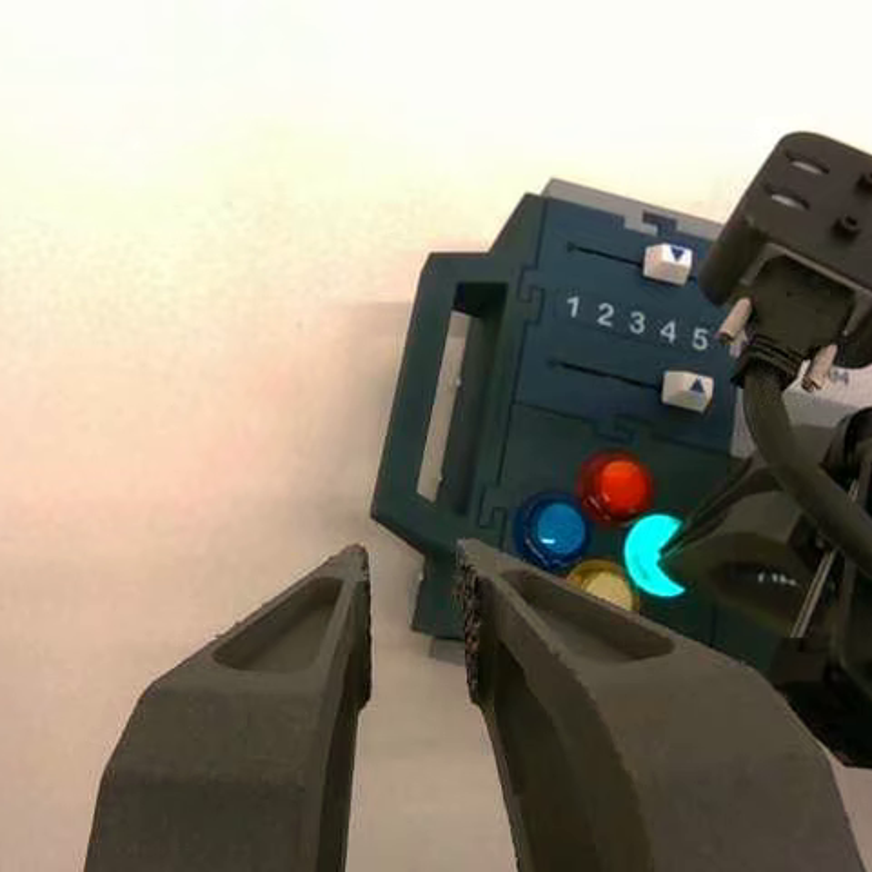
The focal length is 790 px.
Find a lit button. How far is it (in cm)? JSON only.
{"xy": [653, 553], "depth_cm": 32.1}
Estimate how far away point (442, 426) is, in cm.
41.2
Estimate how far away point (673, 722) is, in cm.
7.4
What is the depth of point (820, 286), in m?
0.175
